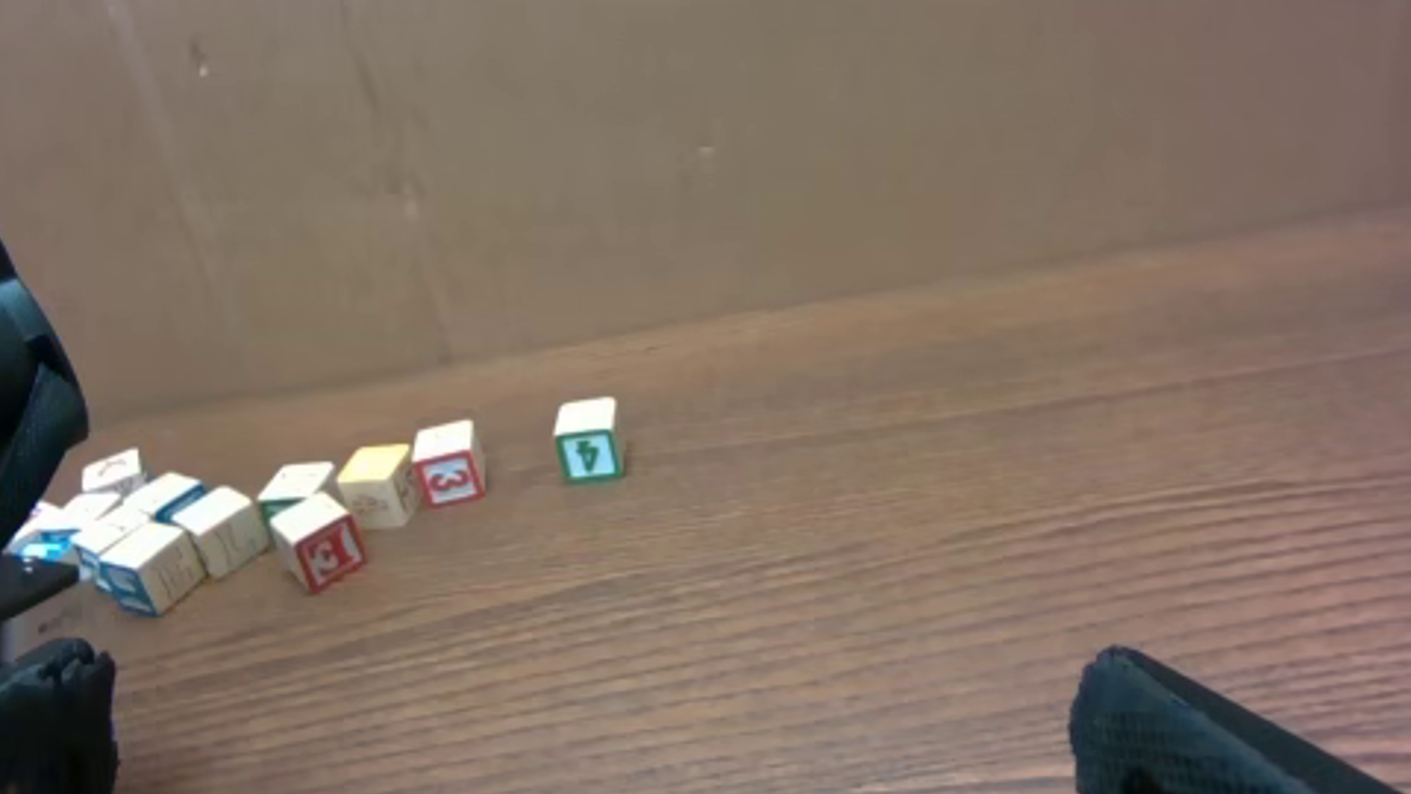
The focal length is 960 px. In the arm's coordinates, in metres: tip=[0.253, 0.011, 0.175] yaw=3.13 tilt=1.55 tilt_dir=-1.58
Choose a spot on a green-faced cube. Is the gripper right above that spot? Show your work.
Green-faced cube: pixel (589, 451)
Where the gripper would land: below the image
Offset right in the image ≈ -0.052 m
Offset up in the image ≈ 0.334 m
Image right, in the arm's axes = (cos(yaw), sin(yaw)) = (cos(3.13), sin(3.13)) = (-1.000, 0.012)
Image up, in the arm's axes = (-sin(yaw), cos(yaw)) = (-0.012, -1.000)
Move = offset right * image right + offset up * image up = -0.052 * (-1.000, 0.012) + 0.334 * (-0.012, -1.000) = (0.048, -0.335) m
Goal = tip + move = (0.253, 0.011) + (0.048, -0.335) = (0.301, -0.324) m
Distance to move = sqrt(0.048^2 + (-0.335)^2) = 0.338 m
Lined up (within 0.02 m)? 0.338 >= 0.02, so no
